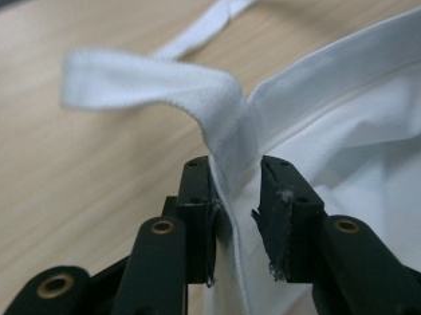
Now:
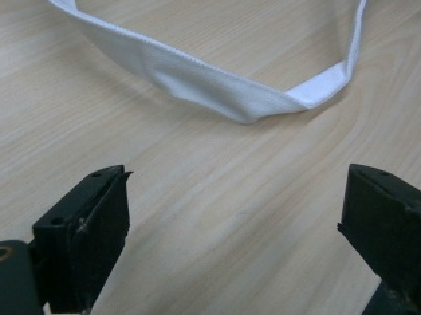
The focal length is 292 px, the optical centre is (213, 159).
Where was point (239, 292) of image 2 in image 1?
out of view
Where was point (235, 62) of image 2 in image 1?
out of view
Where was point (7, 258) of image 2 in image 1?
on the gripper
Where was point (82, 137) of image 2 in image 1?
out of view
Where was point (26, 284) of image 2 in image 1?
on the gripper
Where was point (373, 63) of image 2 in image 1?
out of view
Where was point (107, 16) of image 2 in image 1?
out of view
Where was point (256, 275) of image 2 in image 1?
out of view
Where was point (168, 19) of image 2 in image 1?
out of view
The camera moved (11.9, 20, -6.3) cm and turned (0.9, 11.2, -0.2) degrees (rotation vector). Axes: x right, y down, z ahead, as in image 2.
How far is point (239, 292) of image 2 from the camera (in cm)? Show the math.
Match in image 1: out of view, so can't triangulate
Estimated depth ≈ 11.0 cm
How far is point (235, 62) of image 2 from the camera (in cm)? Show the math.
Match in image 1: out of view, so can't triangulate
Estimated depth ≈ 17.3 cm
